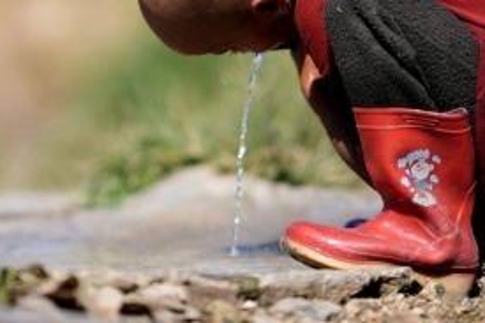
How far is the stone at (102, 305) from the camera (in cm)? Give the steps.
Edges: (75, 297), (123, 297)
True size ≈ 10.3 cm
Apparent size = 123 − 75 = 48 px
Focal length ≈ 1270 px
Distance = focal length × true size ÷ apparent size = 1270 × 10.3 ÷ 48 = 272.5 cm
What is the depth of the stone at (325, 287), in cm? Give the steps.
Edges: (259, 286), (411, 283)
True size ≈ 34.0 cm
Apparent size = √((411 − 259)² + (286 − 283)²) = 152 px
Distance = focal length × true size ÷ apparent size = 1270 × 34.0 ÷ 152 = 284.1 cm
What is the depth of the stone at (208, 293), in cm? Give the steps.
Edges: (186, 291), (238, 291)
True size ≈ 11.4 cm
Apparent size = 238 − 186 = 52 px
Distance = focal length × true size ÷ apparent size = 1270 × 11.4 ÷ 52 = 278.4 cm
